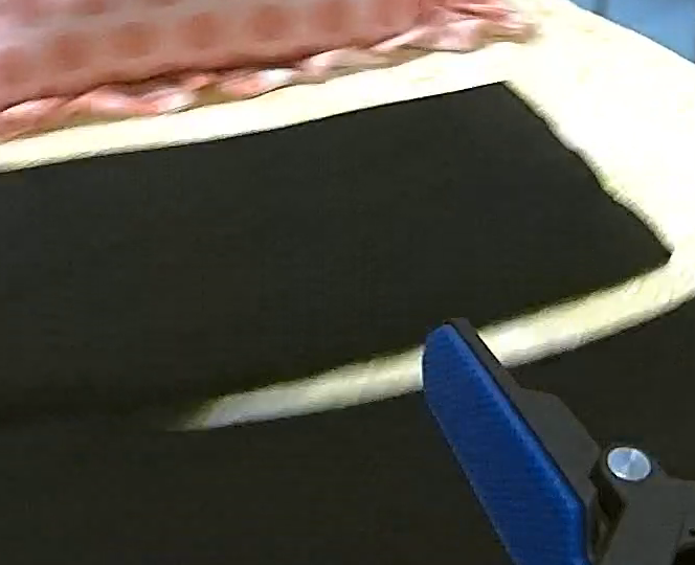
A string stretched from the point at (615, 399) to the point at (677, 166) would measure 6.6 inches.
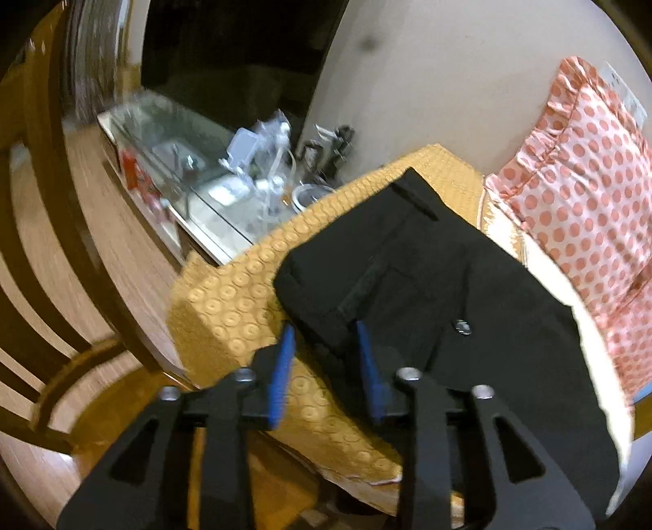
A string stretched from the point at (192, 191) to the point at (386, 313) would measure 24.9 inches.
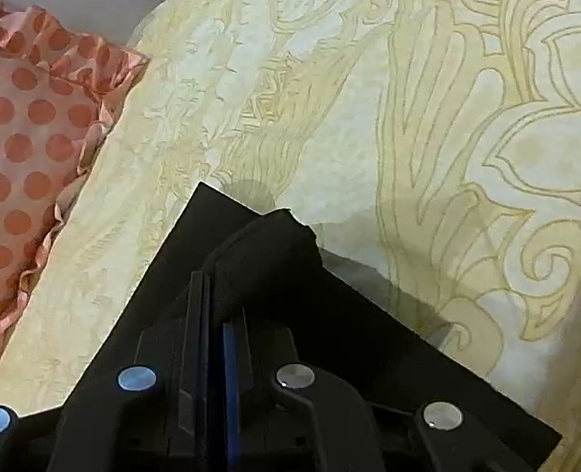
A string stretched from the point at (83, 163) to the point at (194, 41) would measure 6.6 inches.
